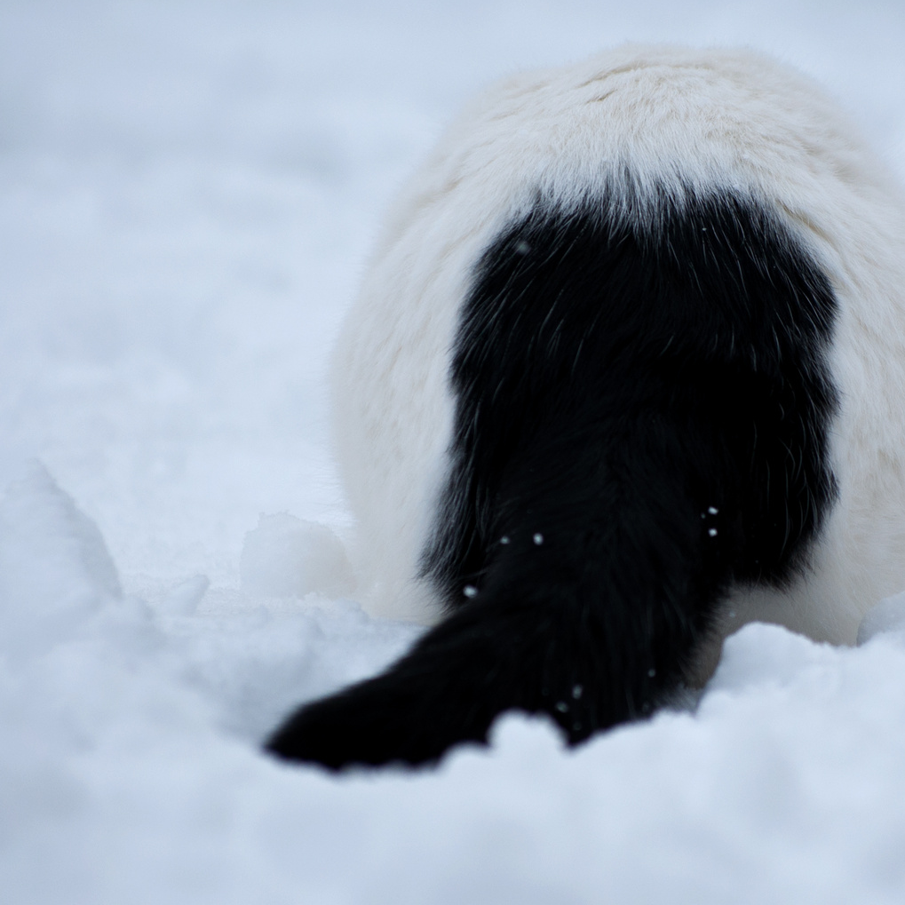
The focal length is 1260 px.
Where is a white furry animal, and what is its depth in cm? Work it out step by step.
Pixel: (639, 398)
Edge pixels: (339, 766), (846, 122)
Size in the image = sqrt((846 - 339)**2 + (766 - 122)**2) = 820 px
Physical size ~ 24.0 cm
Distance = focal length * physical size / size in the image = 1260 * 24.0 / 820 = 36.9 cm
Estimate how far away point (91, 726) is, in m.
0.265
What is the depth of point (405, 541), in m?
0.383
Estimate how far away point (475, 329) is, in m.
0.375
